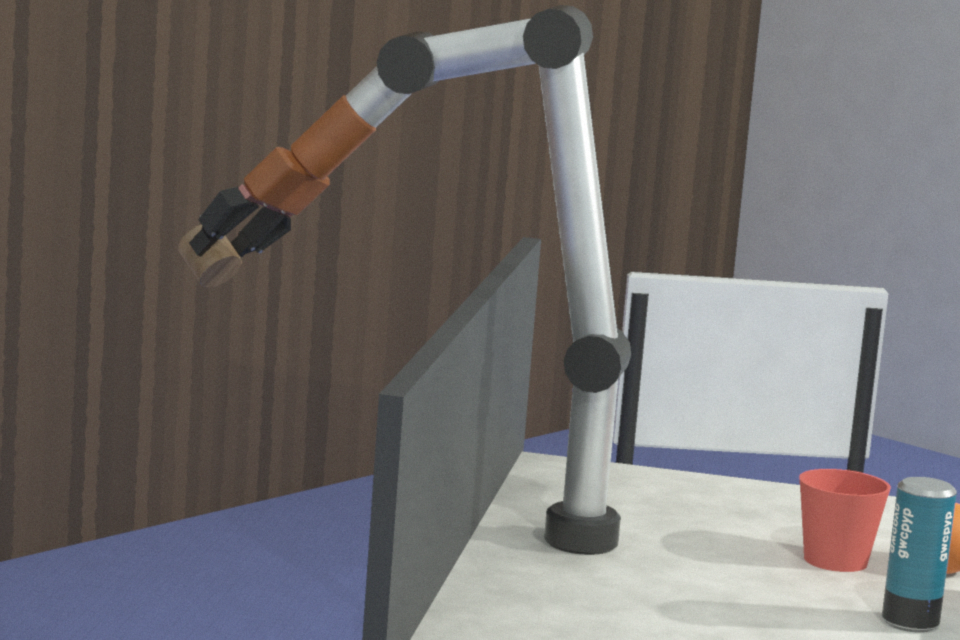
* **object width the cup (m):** 0.08
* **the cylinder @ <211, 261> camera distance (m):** 2.22
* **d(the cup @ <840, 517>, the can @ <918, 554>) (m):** 0.16
